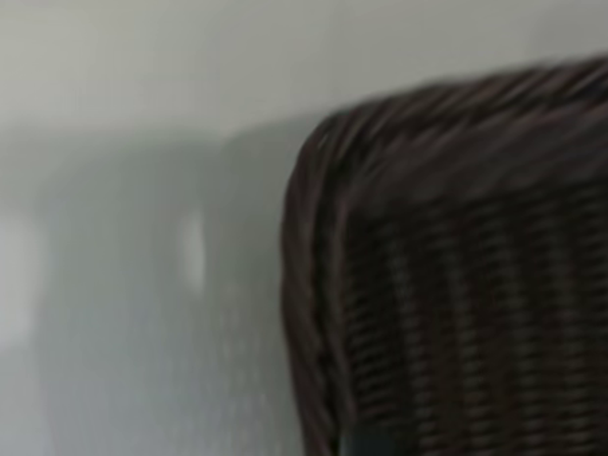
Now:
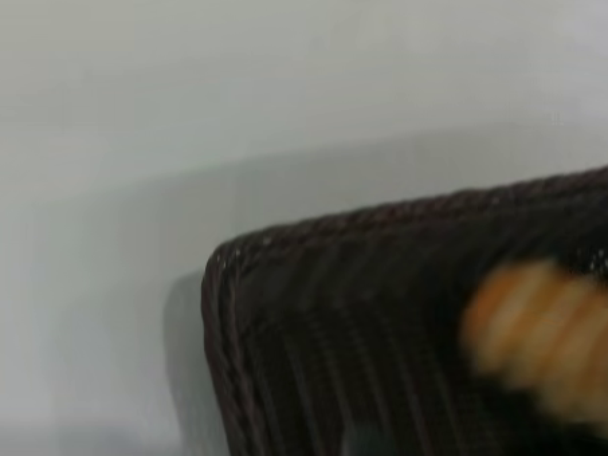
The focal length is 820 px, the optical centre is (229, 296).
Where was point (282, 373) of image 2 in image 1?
[379, 295]
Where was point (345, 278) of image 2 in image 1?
[504, 163]
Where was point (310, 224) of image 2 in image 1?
[490, 91]
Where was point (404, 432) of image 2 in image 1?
[547, 387]
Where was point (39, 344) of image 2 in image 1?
[17, 230]
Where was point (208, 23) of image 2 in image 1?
out of view
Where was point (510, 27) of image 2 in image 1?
out of view
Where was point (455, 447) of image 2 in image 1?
out of view
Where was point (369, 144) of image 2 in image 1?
out of view
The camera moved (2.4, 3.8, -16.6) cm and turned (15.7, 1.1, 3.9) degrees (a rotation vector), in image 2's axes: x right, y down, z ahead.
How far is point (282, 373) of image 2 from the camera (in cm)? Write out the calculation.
In image 1: (379, 295)
Lens distortion: small
With the camera's turn undone = (379, 295) rotated by (-15.7, -1.1, -3.9) degrees = (375, 515)
Parallax in y = 515 - 373 = 142 px
Pixels from centre = 515 - 296 = 219 px
Depth = (focal length * move down - pixels from centre * move ahead) / parallax = (820 * 3.8 - 219 * (-16.6)) / 142 = (3116 - (-3635.4)) / 142 = 6751.4 / 142 = 47.5 cm
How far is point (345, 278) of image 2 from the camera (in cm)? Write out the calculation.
In image 1: (504, 163)
Lens distortion: small
With the camera's turn undone = (504, 163) rotated by (-15.7, -1.1, -3.9) degrees = (482, 372)
Parallax in x = 482 - 345 = 137 px
Pixels from centre = 482 - 229 = 253 px
Depth = (focal length * move right - pixels from centre * move ahead) / parallax = (820 * 2.4 - 253 * (-16.6)) / 137 = (1968 - (-4199.8)) / 137 = 6167.8 / 137 = 45.0 cm
